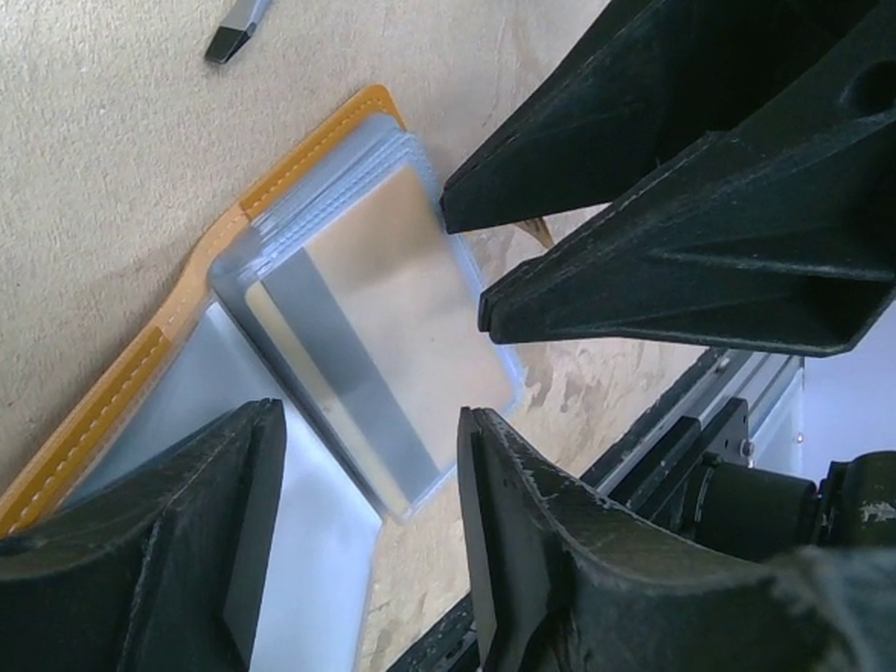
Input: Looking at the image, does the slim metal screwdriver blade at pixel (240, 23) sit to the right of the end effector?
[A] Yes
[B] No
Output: B
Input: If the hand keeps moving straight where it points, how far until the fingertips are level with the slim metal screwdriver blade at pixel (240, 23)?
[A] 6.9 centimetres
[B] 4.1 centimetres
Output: A
